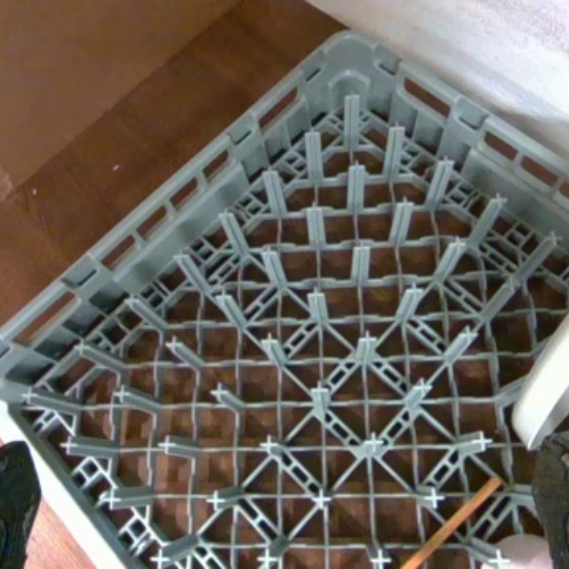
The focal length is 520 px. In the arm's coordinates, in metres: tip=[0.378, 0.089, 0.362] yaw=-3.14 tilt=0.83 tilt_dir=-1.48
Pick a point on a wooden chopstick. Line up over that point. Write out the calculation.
Wooden chopstick: pixel (467, 511)
Going straight down, the gripper lands at: (325, 483)
Offset right in the image ~ 0.109 m
Offset up in the image ~ -0.020 m
Image right, in the arm's axes = (cos(yaw), sin(yaw)) = (cos(-3.14), sin(-3.14)) = (-1.000, -0.002)
Image up, in the arm's axes = (-sin(yaw), cos(yaw)) = (0.002, -1.000)
Move = offset right * image right + offset up * image up = 0.109 * (-1.000, -0.002) + (-0.020) * (0.002, -1.000) = (-0.109, 0.020) m
Target = tip + move = (0.378, 0.089) + (-0.109, 0.020) = (0.269, 0.109) m
Length of the move = sqrt((-0.109)**2 + 0.020**2) = 0.111 m
Already lined up (within 0.02 m)? 0.111 >= 0.02, so no
